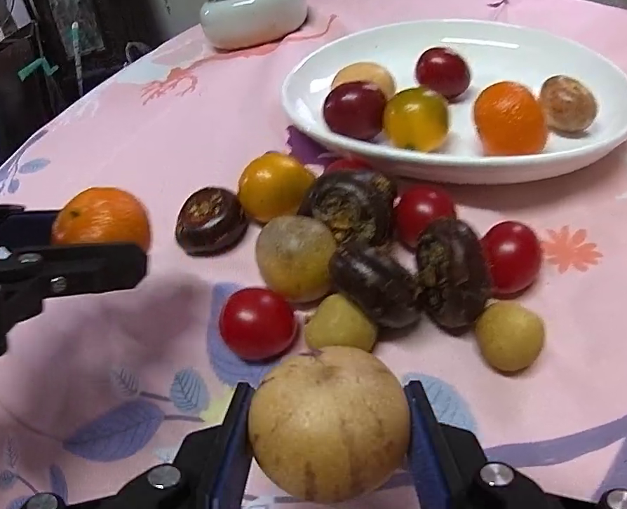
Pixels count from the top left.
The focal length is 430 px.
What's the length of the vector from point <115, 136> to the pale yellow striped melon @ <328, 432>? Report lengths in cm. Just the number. 39.2
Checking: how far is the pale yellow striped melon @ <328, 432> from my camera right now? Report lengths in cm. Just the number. 8.9
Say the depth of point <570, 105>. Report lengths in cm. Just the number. 22.2
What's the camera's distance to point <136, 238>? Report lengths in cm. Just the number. 16.0
